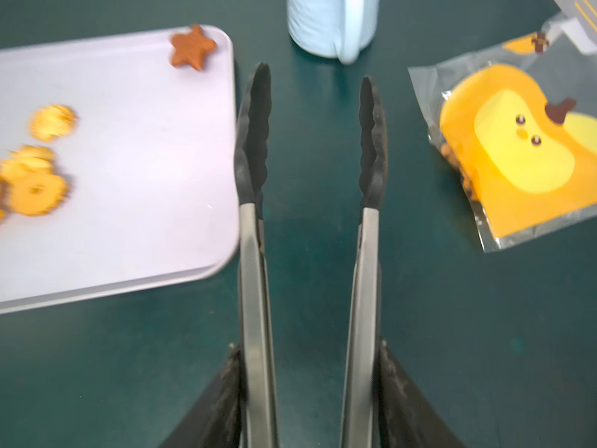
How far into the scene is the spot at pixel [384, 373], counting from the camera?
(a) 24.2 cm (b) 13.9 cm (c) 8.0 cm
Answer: (c) 8.0 cm
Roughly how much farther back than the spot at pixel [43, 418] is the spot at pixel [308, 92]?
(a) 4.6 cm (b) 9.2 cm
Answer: (b) 9.2 cm
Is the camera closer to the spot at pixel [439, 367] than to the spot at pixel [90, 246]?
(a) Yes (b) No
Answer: (a) Yes
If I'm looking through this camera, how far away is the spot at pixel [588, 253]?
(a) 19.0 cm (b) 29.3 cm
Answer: (a) 19.0 cm
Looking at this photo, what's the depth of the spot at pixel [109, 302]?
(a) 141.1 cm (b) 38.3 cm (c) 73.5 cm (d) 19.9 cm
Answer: (d) 19.9 cm
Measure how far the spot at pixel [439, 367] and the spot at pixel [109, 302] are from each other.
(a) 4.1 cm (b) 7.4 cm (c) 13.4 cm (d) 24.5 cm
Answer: (d) 24.5 cm
